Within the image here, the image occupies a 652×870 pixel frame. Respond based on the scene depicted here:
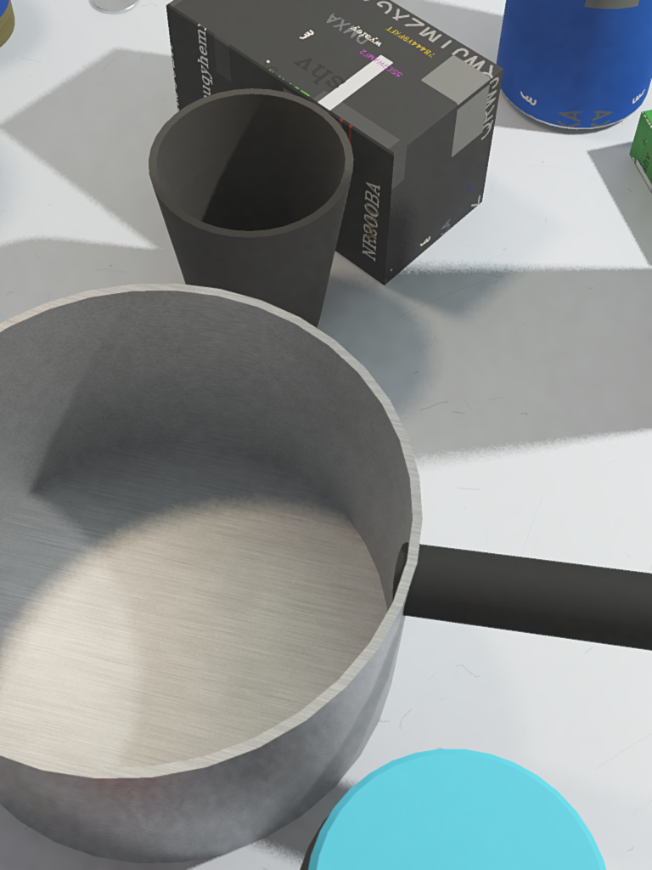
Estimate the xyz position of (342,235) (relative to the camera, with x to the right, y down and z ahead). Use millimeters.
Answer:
(7, -86, 558)

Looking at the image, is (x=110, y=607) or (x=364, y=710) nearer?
(x=364, y=710)

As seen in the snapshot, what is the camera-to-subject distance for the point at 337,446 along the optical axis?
46.4 cm

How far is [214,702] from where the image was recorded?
0.453 m

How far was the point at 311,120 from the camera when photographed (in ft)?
1.630

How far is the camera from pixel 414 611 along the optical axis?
0.384 meters

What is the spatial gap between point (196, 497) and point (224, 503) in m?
0.011

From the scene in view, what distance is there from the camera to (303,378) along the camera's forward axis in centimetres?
45.0

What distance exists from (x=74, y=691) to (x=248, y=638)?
0.209 ft

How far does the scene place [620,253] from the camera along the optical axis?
0.572 m

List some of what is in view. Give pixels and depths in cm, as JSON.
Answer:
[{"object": "cup", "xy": [255, 188], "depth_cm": 53.2}]

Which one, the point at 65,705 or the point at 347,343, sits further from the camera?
the point at 347,343

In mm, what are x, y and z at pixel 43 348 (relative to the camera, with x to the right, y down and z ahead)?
(-97, -30, 445)

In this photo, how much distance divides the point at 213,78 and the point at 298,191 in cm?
6.8

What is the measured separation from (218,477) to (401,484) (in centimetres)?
11.1

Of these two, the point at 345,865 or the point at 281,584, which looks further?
the point at 281,584

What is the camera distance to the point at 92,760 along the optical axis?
1.449 feet

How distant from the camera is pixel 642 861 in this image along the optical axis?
0.429 m
